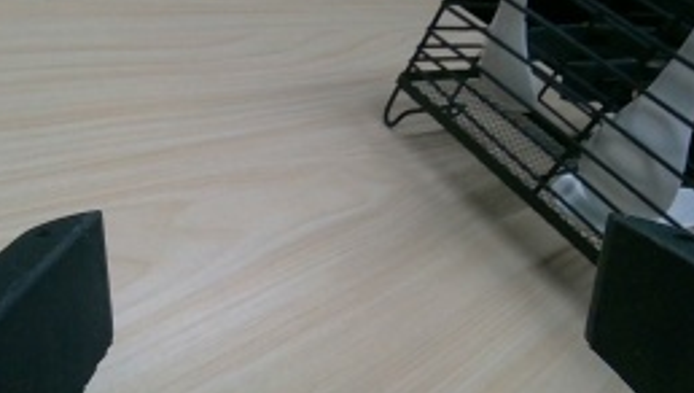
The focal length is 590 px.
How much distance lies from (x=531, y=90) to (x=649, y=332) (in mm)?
250

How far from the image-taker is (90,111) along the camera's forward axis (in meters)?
0.245

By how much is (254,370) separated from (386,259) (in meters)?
0.086

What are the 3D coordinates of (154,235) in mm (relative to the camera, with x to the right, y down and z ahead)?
(-70, 14, 208)

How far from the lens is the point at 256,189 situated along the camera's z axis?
0.823 ft

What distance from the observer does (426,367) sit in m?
0.213

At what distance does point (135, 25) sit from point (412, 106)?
17.2cm

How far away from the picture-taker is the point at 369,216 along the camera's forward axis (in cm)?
26.9

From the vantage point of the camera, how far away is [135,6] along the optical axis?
0.333 meters

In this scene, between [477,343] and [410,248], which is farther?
[410,248]

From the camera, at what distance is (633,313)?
3.59 inches

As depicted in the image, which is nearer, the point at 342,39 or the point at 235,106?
the point at 235,106

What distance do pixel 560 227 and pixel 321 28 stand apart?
22.8 cm

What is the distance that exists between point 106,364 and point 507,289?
176 millimetres

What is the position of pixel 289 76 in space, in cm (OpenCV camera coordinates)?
(-3.4, -7.0, 34.0)

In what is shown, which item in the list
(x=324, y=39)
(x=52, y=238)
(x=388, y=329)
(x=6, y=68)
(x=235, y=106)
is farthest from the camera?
(x=324, y=39)

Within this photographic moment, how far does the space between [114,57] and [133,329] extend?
16.2 cm

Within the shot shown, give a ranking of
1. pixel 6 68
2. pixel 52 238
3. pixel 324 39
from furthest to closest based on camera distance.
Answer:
pixel 324 39 → pixel 6 68 → pixel 52 238

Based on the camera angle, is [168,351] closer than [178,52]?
Yes

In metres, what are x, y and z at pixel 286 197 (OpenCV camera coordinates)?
(-0.027, 0.001, 0.255)

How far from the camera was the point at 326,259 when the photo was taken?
23.6cm

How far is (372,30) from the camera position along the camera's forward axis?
0.448m

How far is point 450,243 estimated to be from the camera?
0.277 m
